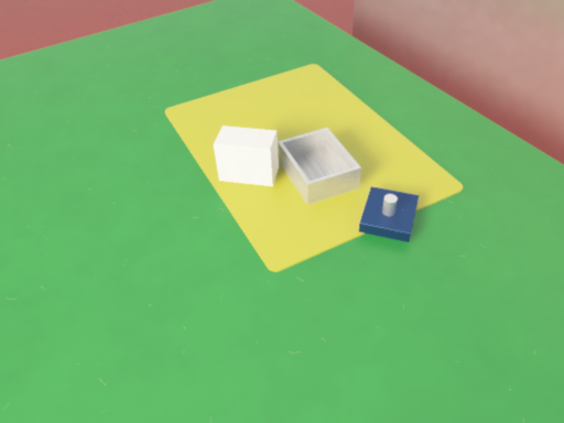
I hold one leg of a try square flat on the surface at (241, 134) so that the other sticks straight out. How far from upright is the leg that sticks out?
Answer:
Roughly 0 degrees.
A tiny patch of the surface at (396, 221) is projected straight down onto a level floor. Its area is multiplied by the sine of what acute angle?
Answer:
Roughly 89 degrees.
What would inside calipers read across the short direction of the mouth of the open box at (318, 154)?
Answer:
Roughly 6.0cm.
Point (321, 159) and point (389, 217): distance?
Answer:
Roughly 13.7cm.
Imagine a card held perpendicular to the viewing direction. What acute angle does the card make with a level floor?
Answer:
Roughly 45 degrees.
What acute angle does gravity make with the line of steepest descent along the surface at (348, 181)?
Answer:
Roughly 0 degrees.
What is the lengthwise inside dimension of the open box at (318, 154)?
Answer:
Roughly 8.0cm.
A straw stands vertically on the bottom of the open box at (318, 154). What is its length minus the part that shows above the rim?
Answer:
Roughly 2.8cm.
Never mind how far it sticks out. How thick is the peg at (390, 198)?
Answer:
Roughly 1.4cm.
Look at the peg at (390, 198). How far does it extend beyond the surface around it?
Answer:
Roughly 2.1cm.
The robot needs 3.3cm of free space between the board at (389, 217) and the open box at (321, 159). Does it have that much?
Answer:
No.
